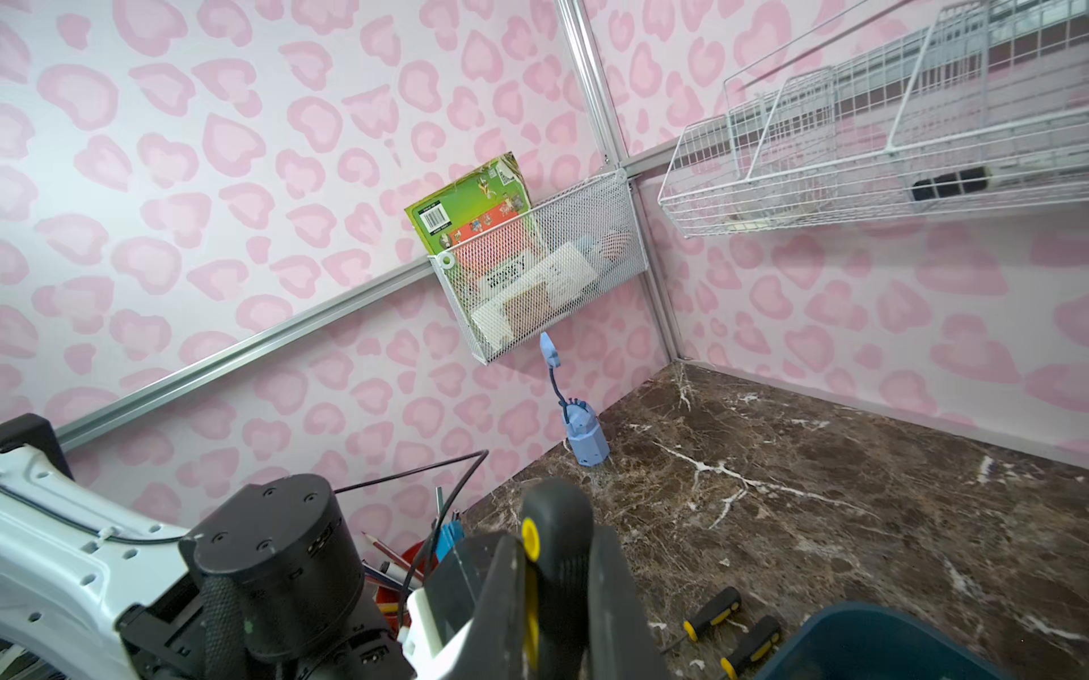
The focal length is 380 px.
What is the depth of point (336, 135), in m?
0.58
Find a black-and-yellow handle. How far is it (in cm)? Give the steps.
Position in the image: (724, 603)
Edge pixels: (687, 634), (738, 592)
Span in pixels = √((738 - 687)² + (634 - 592)²) = 66 px
Actual span ≈ 6.2 cm
Depth = focal length × actual span / span in pixels = 380 × 6.2 / 66 = 35.7 cm
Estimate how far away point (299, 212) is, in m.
0.57
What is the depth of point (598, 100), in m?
0.70
